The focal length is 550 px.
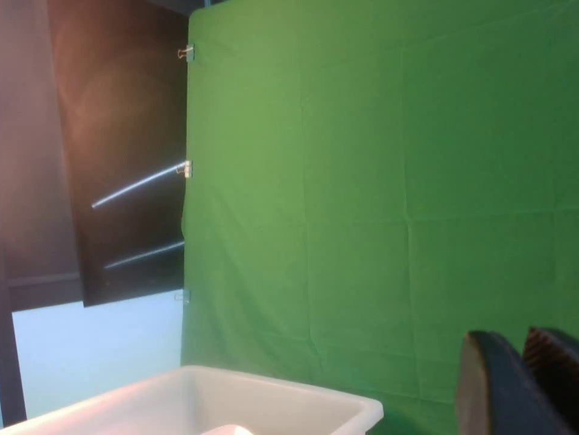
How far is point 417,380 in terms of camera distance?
30.74 inches

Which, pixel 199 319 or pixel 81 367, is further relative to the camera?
pixel 81 367

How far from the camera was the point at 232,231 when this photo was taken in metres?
1.016

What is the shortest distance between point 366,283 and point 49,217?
1.225 m

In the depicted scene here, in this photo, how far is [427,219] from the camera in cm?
76.5

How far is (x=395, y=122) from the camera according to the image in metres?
0.793

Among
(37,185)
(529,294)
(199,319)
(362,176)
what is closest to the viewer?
(529,294)

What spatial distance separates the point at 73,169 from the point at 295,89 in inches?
20.21

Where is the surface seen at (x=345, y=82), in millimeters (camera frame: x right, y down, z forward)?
(87, -209, 850)

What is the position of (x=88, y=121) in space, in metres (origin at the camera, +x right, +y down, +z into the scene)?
(-0.413, -0.198, 1.154)

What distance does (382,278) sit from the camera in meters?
0.814

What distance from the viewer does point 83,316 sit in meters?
1.924

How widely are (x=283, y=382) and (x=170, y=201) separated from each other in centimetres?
48.2

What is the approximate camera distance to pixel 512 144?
68.8 centimetres

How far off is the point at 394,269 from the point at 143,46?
0.764 meters

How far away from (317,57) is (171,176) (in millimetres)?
448

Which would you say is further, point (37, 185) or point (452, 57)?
point (37, 185)

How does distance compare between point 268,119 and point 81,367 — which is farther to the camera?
point 81,367

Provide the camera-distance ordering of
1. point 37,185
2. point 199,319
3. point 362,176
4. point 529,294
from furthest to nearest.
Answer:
point 37,185 → point 199,319 → point 362,176 → point 529,294

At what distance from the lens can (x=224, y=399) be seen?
951mm

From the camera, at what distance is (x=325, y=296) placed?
2.892 ft

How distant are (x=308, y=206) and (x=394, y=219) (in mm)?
162

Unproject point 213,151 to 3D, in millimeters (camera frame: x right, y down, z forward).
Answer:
(-145, -126, 1052)
